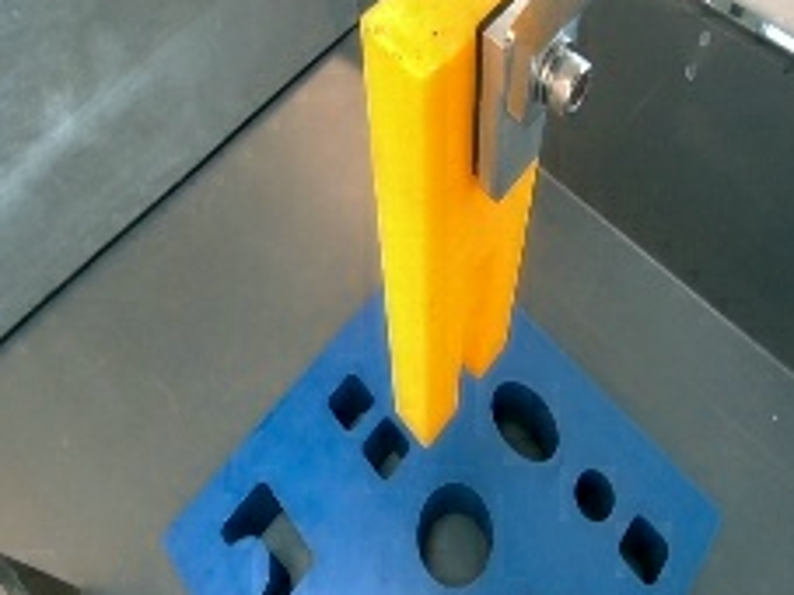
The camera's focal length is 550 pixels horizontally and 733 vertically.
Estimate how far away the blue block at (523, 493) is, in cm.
32.1
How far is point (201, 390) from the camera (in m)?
0.40
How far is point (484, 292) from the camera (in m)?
0.20
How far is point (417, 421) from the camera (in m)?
0.22
